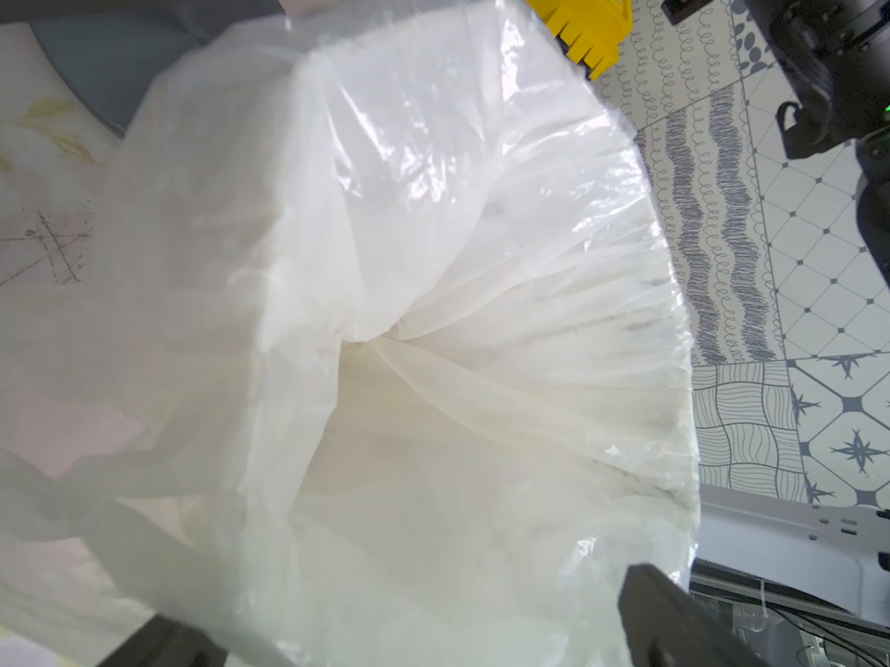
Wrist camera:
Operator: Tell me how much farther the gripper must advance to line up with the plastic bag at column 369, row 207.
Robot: 4.4 centimetres.
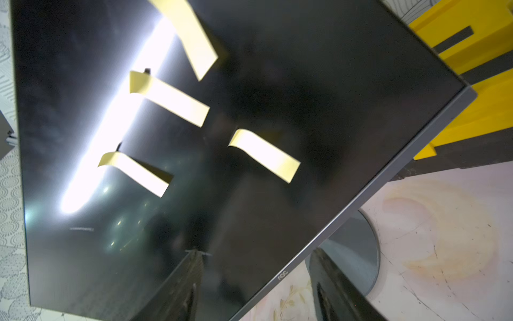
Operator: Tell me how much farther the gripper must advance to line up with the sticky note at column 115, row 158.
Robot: 10.6 centimetres.
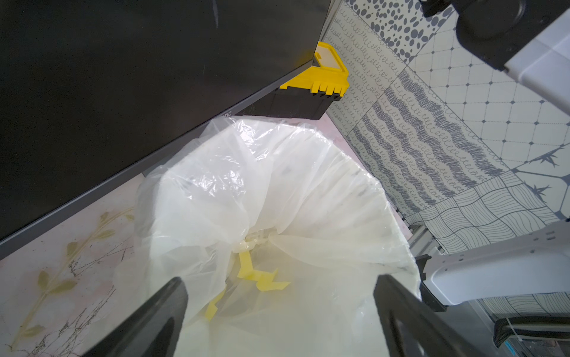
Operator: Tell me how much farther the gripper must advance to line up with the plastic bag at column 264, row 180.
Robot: 12.9 centimetres.
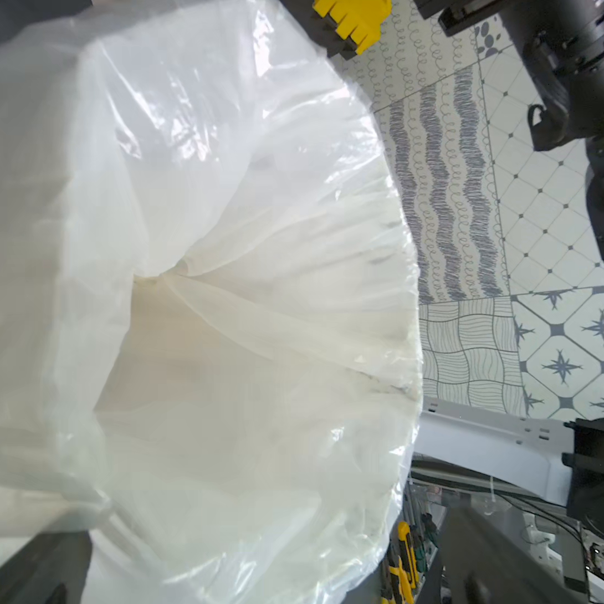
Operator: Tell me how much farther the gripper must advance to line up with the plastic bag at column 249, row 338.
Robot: 18.7 centimetres.
